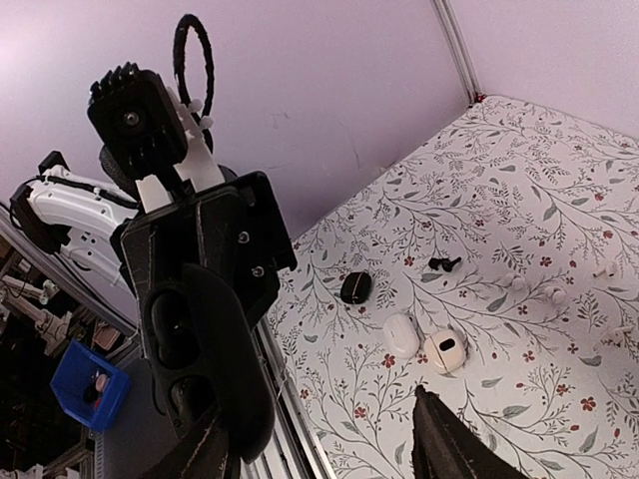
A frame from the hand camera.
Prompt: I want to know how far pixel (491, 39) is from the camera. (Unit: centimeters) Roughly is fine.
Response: 58 centimetres

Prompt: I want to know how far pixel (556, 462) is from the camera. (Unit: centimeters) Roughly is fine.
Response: 23 centimetres

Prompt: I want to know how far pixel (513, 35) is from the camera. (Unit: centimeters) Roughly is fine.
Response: 52 centimetres

